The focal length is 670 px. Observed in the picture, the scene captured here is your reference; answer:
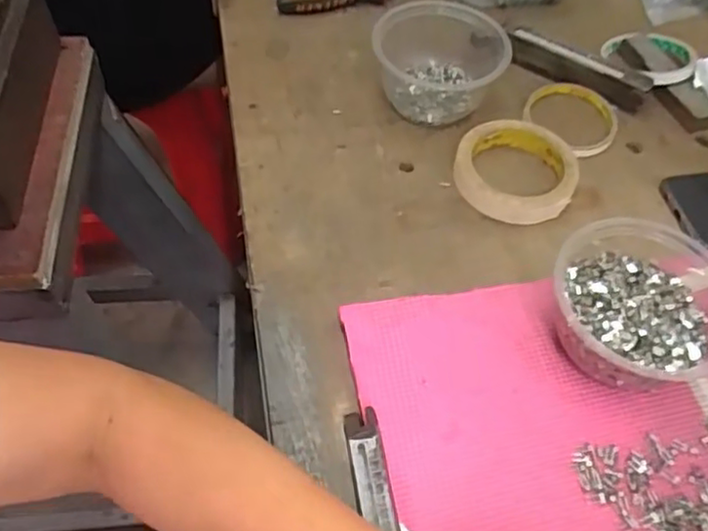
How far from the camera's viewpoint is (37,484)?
32.9 centimetres

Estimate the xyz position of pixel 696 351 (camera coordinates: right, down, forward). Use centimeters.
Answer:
(20.9, 5.3, 40.4)

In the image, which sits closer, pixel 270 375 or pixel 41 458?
pixel 41 458

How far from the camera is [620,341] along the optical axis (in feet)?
1.33

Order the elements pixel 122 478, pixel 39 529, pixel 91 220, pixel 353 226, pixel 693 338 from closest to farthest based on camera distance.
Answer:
1. pixel 122 478
2. pixel 693 338
3. pixel 353 226
4. pixel 39 529
5. pixel 91 220

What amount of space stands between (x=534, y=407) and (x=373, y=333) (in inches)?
4.58

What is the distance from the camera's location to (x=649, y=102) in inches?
23.94

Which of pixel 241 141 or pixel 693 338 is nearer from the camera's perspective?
pixel 693 338

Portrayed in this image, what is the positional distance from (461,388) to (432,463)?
2.08 inches

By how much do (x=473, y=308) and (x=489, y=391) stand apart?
2.49 inches

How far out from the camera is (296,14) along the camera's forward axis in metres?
0.66

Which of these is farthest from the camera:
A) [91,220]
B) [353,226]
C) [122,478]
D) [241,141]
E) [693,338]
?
[91,220]

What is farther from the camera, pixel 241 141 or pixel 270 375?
pixel 241 141

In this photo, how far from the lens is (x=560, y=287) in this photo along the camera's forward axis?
43.3 centimetres

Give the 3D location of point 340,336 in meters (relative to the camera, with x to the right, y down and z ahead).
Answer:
(-0.009, 0.049, 0.466)

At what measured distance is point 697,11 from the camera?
696 millimetres

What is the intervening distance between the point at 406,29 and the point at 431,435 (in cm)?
35.6

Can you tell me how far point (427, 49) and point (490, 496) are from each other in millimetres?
392

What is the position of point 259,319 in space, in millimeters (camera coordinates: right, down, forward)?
(-66, 38, 472)

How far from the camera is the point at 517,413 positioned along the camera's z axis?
0.43 metres

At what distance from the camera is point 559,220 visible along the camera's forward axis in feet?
1.75

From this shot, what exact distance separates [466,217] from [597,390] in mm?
169

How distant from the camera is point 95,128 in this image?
29.21 inches
